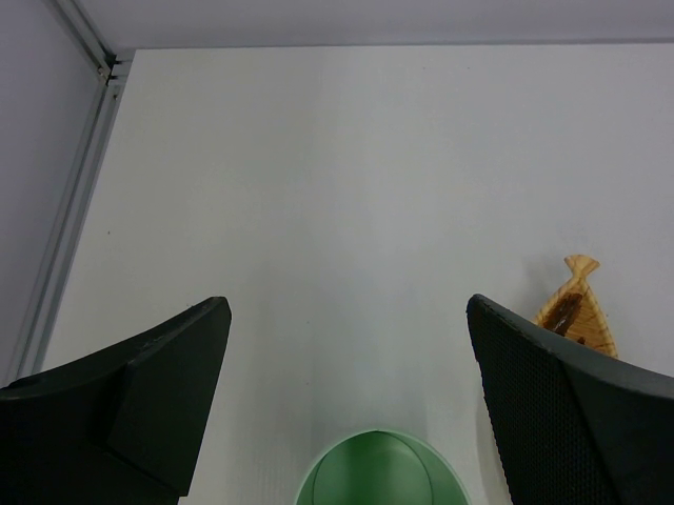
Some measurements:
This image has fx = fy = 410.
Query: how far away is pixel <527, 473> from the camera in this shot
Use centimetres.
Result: 9.7
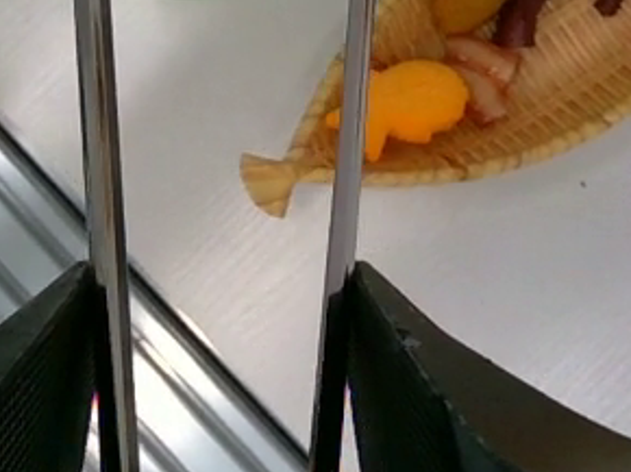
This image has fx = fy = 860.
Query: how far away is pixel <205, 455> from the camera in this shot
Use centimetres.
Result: 41.9
